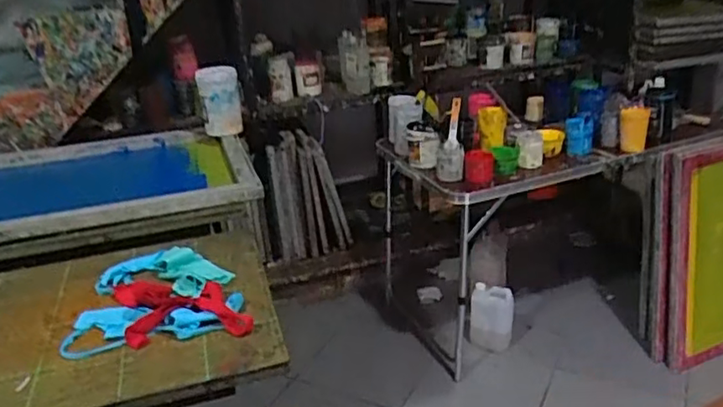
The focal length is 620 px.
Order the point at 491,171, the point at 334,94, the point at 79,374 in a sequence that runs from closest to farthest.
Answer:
the point at 79,374 → the point at 491,171 → the point at 334,94

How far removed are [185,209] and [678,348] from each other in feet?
5.113

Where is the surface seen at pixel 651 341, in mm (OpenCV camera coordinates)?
(899, 429, 1870)

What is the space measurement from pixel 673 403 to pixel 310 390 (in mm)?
1194

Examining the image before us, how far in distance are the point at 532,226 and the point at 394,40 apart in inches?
36.95

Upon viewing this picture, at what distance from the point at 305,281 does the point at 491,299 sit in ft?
2.485

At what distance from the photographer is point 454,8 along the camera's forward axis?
239.6 centimetres

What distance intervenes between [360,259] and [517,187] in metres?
0.881

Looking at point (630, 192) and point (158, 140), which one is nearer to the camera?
point (158, 140)

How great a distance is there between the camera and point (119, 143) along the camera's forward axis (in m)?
1.496

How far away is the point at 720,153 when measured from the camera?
170.6 centimetres

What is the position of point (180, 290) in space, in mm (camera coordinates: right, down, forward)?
(-265, 129, 911)

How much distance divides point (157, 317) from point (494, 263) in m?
1.888

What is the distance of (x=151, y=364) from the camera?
0.752 m

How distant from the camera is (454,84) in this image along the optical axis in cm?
244.3

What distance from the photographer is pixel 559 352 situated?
80.49 inches

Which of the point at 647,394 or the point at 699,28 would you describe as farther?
the point at 699,28

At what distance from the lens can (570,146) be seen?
1.812 metres

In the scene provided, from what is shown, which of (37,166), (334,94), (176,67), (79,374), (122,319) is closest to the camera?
(79,374)

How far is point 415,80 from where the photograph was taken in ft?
7.160

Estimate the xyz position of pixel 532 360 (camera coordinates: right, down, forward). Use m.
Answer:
(0.574, 0.526, 2.033)

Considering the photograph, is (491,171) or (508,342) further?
(508,342)
